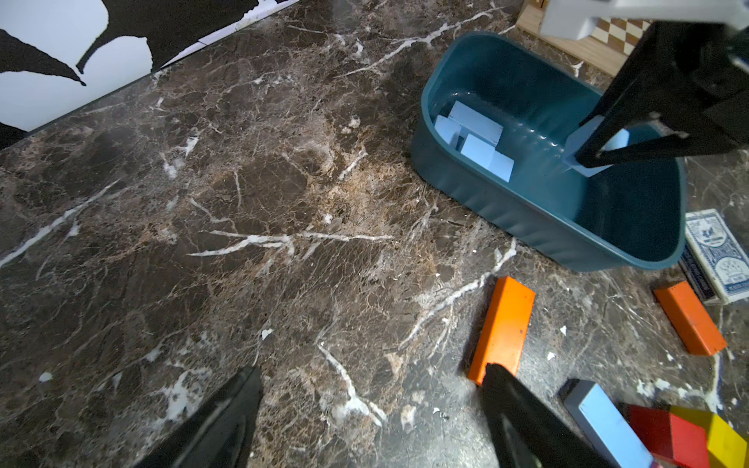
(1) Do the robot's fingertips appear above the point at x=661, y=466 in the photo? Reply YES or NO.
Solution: YES
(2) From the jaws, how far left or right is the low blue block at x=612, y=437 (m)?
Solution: 0.190 right
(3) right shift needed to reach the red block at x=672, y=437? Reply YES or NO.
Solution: YES
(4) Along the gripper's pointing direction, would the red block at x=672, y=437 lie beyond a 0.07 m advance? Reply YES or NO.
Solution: NO
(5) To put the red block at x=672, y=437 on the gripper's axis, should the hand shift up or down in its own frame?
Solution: down
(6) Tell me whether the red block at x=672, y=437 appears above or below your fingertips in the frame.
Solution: below
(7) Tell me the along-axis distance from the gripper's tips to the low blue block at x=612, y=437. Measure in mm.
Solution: 50
